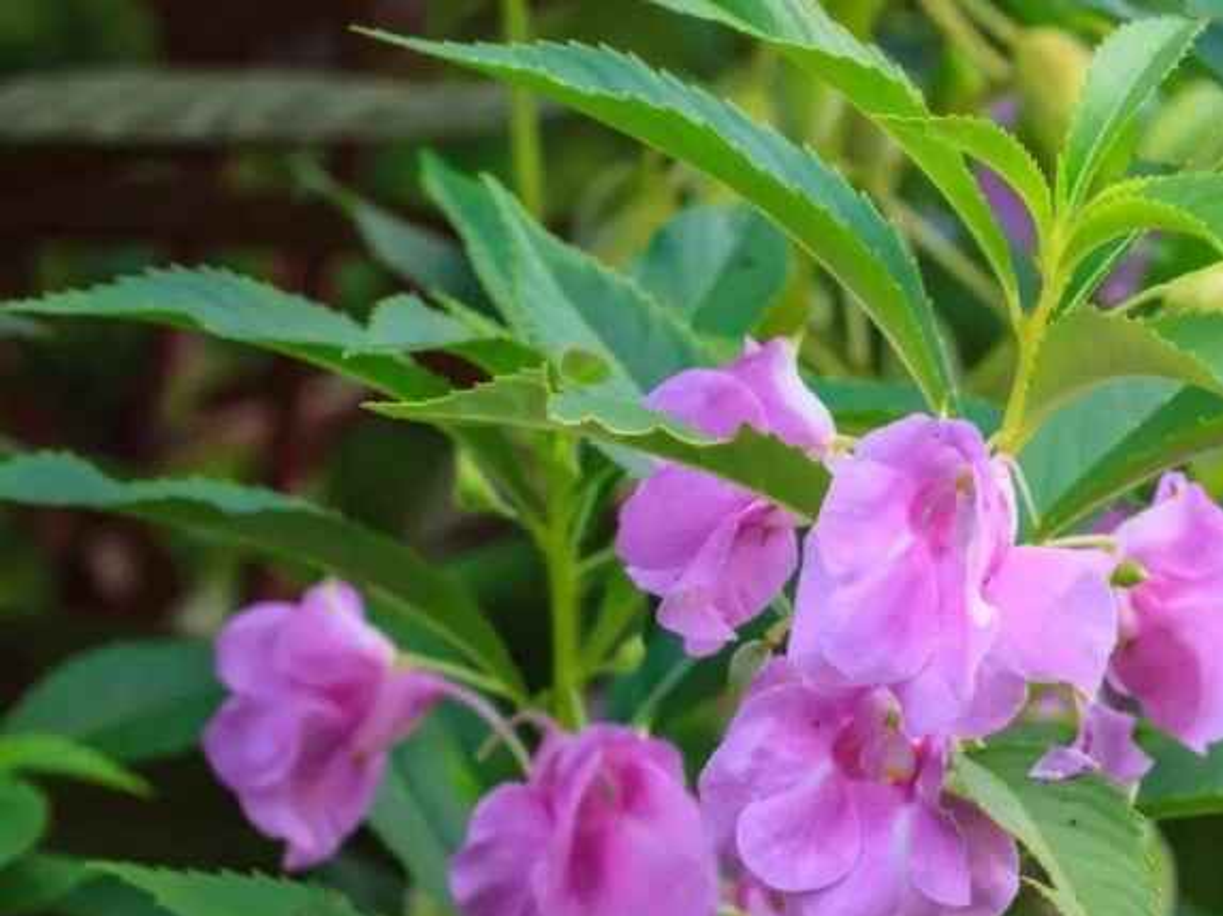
distance from camera to the blurred pink flower located at (713,513) - 49.5 cm
estimated depth of pixel (511,592) - 70.4 cm
pixel (280,765) observed depth - 58.8 cm
closer to camera (pixel (161,118) vs pixel (1181,573)) - pixel (1181,573)
